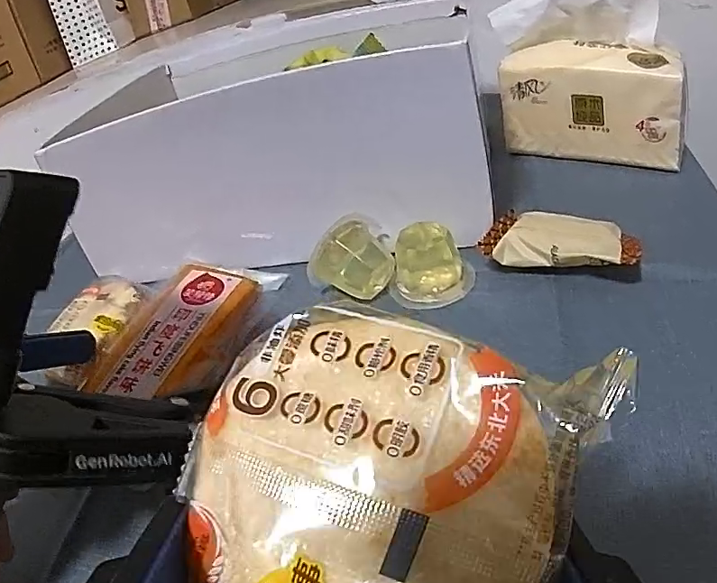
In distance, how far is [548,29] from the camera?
35.8 centimetres

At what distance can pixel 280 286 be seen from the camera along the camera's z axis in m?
0.331

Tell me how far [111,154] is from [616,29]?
0.352 metres

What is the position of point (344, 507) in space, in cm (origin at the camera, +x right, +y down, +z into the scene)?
(-0.2, 3.9, 9.5)

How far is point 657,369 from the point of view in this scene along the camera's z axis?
21.6 cm

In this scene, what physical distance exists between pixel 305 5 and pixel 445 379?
20.65 inches

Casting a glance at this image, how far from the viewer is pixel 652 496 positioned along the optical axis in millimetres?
170

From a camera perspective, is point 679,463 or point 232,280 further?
point 232,280

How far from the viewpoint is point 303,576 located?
9.2 cm

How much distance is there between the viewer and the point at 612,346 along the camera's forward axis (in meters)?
0.233

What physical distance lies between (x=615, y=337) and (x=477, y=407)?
0.166 meters

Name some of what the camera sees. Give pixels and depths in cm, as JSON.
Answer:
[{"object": "white box", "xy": [276, 159], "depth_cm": 30.3}, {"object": "orange packet", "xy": [186, 340], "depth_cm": 28.4}, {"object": "tissue pack", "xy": [593, 106], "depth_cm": 34.9}, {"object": "beige wrapped snack", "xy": [562, 245], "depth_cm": 26.9}]

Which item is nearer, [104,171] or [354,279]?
[354,279]

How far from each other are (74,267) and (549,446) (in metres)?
0.445

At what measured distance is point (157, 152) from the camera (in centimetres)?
31.0

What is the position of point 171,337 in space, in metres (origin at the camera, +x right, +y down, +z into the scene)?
(-0.100, 0.023, 0.286)

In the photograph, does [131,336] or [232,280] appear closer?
[131,336]

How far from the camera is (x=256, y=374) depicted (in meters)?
0.115
